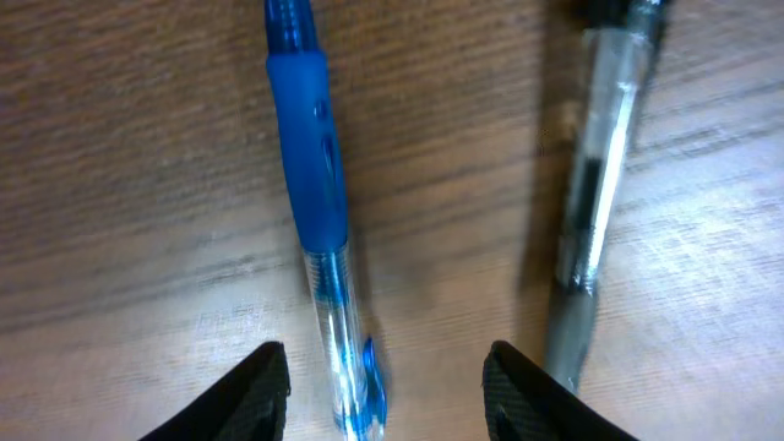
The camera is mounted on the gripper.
- How far forward is the pen at column 298, row 59, measured from the fingertips along where the gripper points (inches)?
- 0.2 in
- For the next grasp on the pen at column 298, row 59, shift left or shift right?
- Left
- Point the gripper at the pen at column 298, row 59: going by the camera picture, up or down?
- Up
